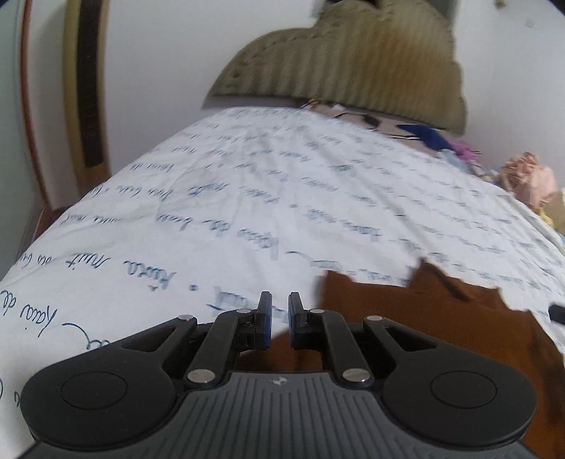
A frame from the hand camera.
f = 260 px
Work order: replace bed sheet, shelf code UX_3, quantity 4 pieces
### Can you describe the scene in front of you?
You are looking across a bed covered with a white sheet that has a small dark floral print. A brown garment or cloth lies on the near part of the bed, behind your black gripper, and a few small items sit near the ribbed headboard. There is a pale wall behind the bed and a wooden frame on the left.

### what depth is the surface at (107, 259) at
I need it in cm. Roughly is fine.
18

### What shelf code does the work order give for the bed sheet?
UX_3

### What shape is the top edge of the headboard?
Curved, like an arch

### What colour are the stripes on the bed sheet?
It isn't striped; it has a small floral print.

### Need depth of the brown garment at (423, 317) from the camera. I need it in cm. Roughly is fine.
21

